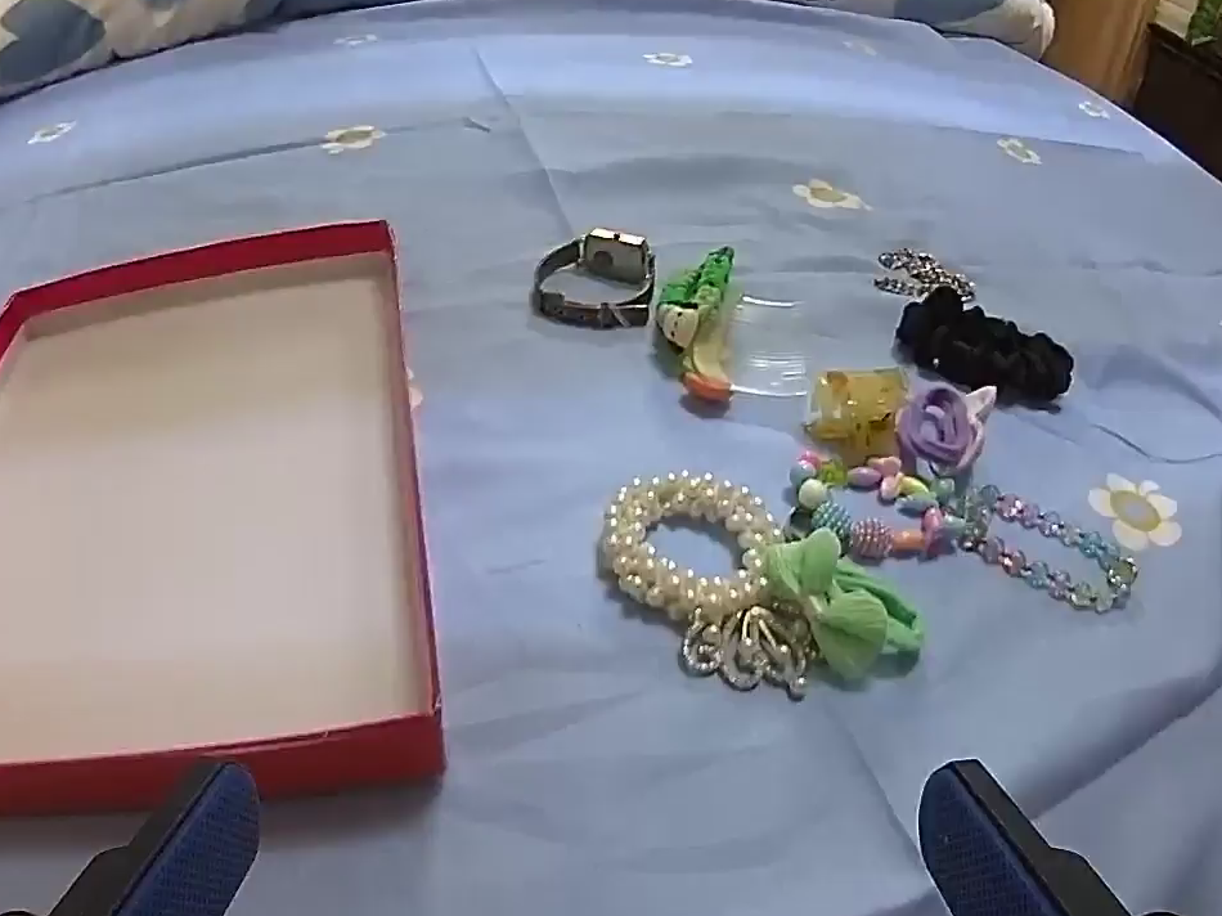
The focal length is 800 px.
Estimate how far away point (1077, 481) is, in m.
0.287
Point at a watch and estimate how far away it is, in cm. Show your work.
Position in the image: (615, 259)
Edges: (537, 269), (653, 285)
Apparent size = √((653 - 537)² + (285 - 269)²) = 117 px
Actual size ≈ 5.8 cm
Distance from the camera = focal length × actual size / apparent size = 800 × 5.8 / 117 = 39.7 cm
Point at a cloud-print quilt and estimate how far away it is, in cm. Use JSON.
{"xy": [22, 21], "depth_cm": 58.2}
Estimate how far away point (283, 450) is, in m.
0.278
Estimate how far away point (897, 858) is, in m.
0.176
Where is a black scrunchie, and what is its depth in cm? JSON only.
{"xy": [951, 340], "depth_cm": 32.9}
